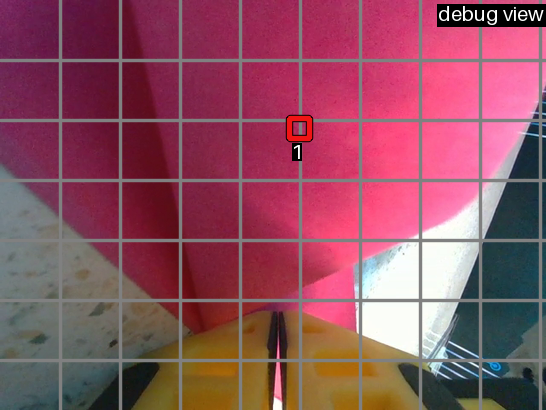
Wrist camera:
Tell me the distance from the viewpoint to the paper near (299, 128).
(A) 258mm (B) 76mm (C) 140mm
B
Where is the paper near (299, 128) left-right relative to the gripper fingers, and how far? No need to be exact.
Right by 5mm.
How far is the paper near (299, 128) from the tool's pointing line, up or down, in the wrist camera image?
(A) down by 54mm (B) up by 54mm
B
